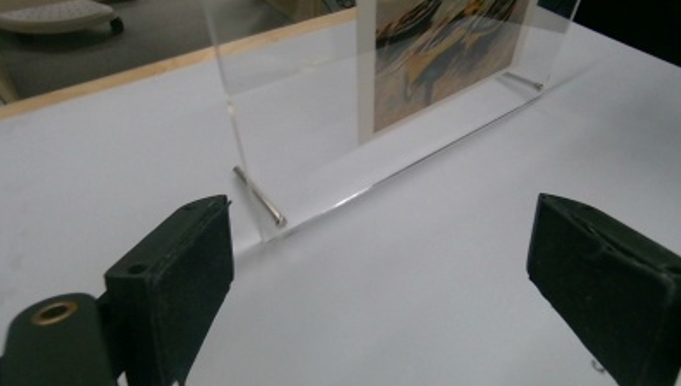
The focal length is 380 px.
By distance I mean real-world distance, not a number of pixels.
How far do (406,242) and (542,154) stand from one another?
16.6cm

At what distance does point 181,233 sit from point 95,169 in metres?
0.267

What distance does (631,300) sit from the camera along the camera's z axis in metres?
0.065

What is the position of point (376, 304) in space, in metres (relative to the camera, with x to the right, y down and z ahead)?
(0.022, 0.069, 0.231)

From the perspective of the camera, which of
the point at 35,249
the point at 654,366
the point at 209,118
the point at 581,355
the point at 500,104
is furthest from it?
the point at 500,104

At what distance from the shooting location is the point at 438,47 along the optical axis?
257 mm

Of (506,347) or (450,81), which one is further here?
(450,81)

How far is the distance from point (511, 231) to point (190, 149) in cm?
26.0

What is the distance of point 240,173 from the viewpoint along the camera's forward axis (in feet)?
0.958

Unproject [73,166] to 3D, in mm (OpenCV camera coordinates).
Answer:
(-208, -21, 289)

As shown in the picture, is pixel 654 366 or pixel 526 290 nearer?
pixel 654 366

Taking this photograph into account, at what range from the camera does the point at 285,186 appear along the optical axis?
288 millimetres

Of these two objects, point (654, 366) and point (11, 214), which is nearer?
point (654, 366)

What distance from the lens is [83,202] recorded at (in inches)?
10.52

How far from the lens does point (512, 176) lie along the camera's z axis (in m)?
0.312

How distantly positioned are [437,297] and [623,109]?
31.5 cm

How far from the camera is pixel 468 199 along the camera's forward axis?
292mm

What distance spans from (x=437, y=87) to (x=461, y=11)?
0.053 metres

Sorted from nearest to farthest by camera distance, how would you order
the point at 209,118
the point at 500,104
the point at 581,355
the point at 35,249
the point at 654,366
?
the point at 654,366 → the point at 581,355 → the point at 35,249 → the point at 209,118 → the point at 500,104

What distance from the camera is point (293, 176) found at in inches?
11.65

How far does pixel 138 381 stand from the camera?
0.216ft

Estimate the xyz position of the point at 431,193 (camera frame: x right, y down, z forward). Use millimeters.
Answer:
(72, 1, 294)

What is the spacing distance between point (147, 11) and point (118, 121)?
1.739 meters
